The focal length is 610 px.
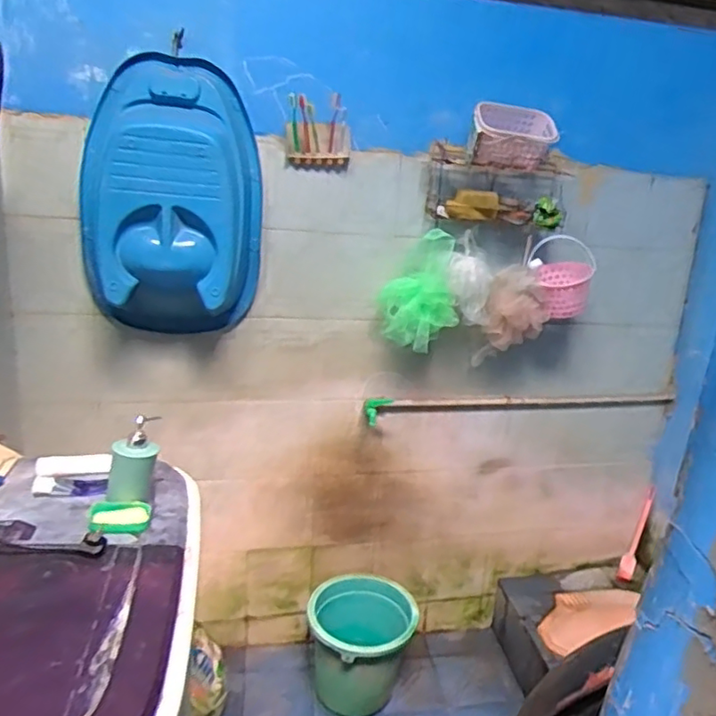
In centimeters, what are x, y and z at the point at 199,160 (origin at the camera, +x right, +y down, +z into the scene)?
(-37.8, -47.8, 150.1)

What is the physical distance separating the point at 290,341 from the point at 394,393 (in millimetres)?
348

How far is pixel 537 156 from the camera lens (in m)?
1.611

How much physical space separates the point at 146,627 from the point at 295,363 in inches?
39.23

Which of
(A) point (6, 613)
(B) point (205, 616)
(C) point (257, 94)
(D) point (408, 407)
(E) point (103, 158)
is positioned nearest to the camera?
(A) point (6, 613)

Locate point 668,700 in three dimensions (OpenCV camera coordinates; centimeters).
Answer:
(11.9, 13.1, 23.0)

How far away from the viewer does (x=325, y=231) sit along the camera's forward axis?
1.740 meters

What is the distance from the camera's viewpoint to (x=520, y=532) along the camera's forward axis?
2131 millimetres

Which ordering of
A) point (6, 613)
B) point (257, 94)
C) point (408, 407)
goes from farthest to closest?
point (408, 407) > point (257, 94) > point (6, 613)

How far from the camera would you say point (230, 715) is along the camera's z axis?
190.8cm

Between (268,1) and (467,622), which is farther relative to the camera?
(467,622)

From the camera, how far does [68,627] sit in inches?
37.54

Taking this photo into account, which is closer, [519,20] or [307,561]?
[519,20]

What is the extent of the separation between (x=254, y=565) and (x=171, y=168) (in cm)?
128.1

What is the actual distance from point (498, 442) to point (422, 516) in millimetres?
363

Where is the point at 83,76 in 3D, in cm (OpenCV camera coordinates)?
(-63.9, -66.2, 147.4)

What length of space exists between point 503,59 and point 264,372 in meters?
1.132

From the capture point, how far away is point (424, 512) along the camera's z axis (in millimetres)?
2102

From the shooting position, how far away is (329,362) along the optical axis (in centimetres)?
187.2

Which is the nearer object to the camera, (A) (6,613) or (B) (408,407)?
(A) (6,613)

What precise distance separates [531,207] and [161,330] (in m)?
1.079

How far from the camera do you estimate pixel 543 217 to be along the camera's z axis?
168.1 centimetres

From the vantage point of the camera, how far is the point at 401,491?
2055mm
